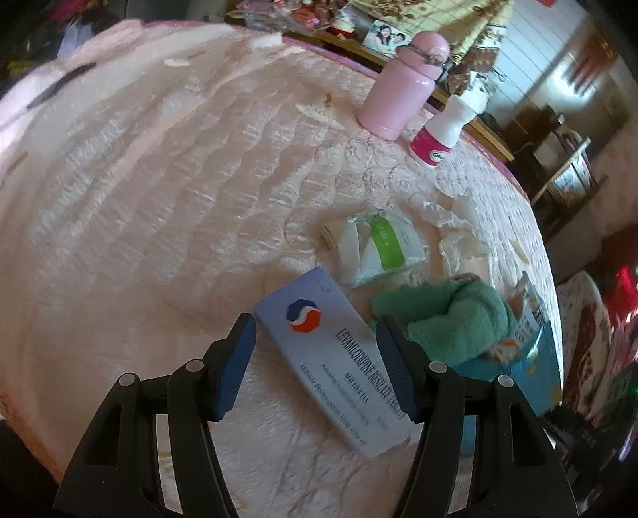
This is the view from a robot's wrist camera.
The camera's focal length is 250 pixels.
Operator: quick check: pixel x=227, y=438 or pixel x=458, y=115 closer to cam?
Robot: Pixel x=227, y=438.
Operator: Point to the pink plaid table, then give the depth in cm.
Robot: I don't see the pink plaid table anywhere in the frame.
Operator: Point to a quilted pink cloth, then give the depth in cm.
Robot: x=159, y=191, 15.1 cm
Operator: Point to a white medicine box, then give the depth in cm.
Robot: x=330, y=370, 11.5 cm
